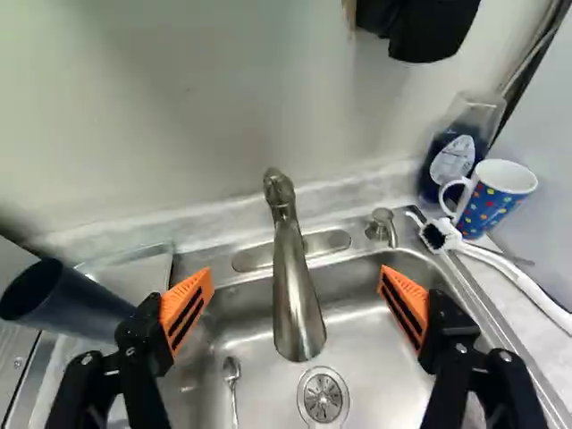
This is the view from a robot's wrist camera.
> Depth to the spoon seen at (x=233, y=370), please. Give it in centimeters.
50.3 centimeters
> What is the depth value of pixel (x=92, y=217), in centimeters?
43.6 centimeters
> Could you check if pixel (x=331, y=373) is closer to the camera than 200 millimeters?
no
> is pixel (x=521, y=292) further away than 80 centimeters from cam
no
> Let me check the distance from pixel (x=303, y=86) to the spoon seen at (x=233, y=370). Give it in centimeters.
60.6 centimeters
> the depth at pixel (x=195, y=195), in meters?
0.445 meters
